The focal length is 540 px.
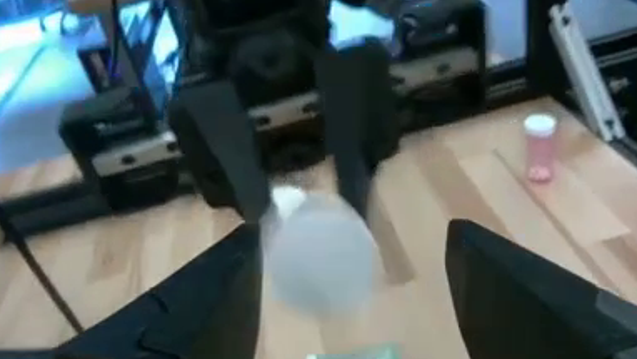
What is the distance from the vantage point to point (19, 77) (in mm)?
3534

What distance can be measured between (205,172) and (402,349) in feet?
0.81

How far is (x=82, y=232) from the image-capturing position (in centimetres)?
60.8

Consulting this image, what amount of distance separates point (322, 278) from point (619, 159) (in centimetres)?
49.8

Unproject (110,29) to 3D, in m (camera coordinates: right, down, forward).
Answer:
(-0.702, -0.507, 1.775)

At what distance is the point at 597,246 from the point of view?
0.45 metres

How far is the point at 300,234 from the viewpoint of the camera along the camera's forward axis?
0.12m

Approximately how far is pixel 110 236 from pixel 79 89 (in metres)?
2.89

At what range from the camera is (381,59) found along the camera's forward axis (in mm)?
213

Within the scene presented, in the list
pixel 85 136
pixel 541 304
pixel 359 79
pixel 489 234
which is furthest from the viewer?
pixel 85 136

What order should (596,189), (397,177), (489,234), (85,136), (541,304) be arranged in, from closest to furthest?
(541,304)
(489,234)
(85,136)
(596,189)
(397,177)

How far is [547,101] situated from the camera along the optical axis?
63.1cm

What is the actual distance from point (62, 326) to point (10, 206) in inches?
9.27

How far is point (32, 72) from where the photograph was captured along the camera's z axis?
11.708 feet

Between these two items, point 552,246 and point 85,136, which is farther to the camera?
point 552,246

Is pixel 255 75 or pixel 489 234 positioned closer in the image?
pixel 489 234

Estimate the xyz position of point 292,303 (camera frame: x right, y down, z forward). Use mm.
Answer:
(-6, 27, 122)

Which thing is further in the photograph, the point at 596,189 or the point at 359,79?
the point at 596,189

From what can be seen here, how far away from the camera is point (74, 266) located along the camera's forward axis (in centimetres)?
56.1

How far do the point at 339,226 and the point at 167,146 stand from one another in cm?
13.8

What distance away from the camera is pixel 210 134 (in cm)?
20.4

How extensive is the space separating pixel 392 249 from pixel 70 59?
12.002ft

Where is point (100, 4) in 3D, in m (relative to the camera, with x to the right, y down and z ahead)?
(-0.714, -0.574, 1.716)
